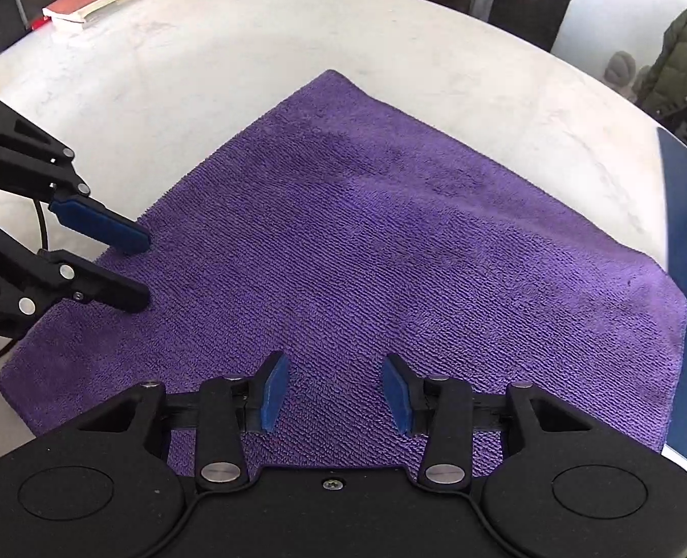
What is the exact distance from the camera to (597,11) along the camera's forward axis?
1064 mm

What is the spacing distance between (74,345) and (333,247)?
5.91 inches

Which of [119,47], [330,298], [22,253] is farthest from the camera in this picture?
[119,47]

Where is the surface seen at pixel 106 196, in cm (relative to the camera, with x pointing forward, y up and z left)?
(21.6, 5.5, 15.8)

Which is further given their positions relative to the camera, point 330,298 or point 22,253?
point 330,298

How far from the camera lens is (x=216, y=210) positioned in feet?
0.681

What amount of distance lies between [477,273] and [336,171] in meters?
0.103

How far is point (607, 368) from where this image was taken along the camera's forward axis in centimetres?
17.6

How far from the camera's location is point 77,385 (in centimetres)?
15.3

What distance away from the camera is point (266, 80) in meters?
0.281

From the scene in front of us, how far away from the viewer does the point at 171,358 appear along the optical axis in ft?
0.544

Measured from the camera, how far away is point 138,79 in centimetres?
28.3

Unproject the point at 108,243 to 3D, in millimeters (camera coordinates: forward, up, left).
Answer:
(176, 19, 125)

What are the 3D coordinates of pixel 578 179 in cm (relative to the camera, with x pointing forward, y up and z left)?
(25.4, 7.8, -18.7)

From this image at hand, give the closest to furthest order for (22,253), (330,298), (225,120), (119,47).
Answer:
1. (22,253)
2. (330,298)
3. (225,120)
4. (119,47)

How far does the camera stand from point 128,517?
0.041m

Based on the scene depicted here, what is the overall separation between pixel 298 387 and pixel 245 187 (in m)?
0.121

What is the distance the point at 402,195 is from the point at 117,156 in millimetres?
205

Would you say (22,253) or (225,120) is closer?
(22,253)

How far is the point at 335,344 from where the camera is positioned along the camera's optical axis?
0.575ft

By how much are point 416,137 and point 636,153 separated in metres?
0.254

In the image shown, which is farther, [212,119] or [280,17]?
[280,17]

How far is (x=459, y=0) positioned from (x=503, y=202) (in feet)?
4.693
